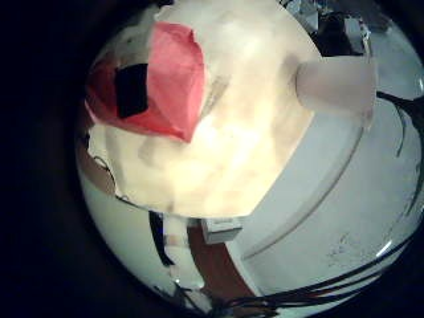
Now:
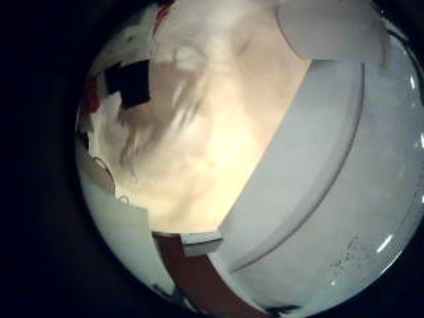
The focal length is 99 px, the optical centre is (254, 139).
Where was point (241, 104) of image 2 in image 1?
[275, 148]
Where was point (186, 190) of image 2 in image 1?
[244, 188]
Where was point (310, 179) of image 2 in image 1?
[317, 181]
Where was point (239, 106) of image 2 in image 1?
[273, 150]
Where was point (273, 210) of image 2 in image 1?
[287, 203]
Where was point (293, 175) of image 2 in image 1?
[304, 177]
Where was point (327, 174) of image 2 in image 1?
[331, 178]
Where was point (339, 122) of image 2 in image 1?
[345, 136]
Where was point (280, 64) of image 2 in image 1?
[296, 121]
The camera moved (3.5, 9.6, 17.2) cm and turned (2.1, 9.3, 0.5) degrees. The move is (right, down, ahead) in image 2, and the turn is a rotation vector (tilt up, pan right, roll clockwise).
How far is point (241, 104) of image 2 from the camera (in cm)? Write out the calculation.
Same point in image 1: (275, 148)
Lens distortion: small
Corrected for the turn = (275, 148) rotated by (-2.1, -9.3, -0.5) degrees = (259, 151)
Disparity in y = 151 - 104 = 47 px
Pixels from centre = 151 - 139 = 12 px
Depth = (focal length * move down - pixels from centre * move ahead) / disparity = (99 * 9.6 - 12 * 17.2) / 47 = (950.4 - 206.4) / 47 = 744 / 47 = 15.8 cm
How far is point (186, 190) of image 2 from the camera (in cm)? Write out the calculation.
Same point in image 1: (244, 188)
Lens distortion: too large to triangulate
Depth by eye: about 14.2 cm
